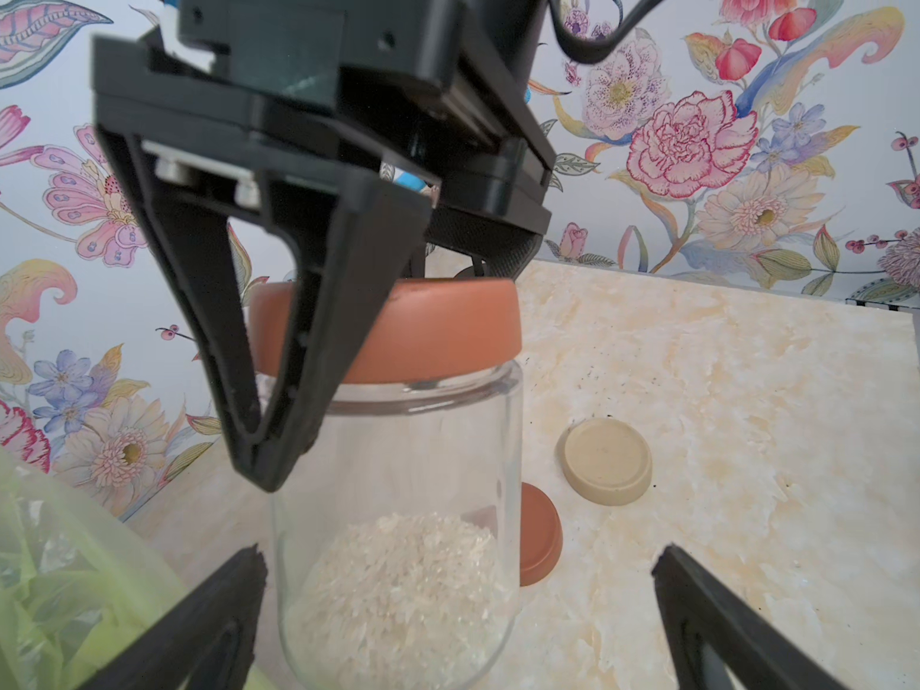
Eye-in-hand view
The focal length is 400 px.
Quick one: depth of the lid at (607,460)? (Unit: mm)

~387mm.

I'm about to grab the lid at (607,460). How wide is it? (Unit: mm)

~83mm.

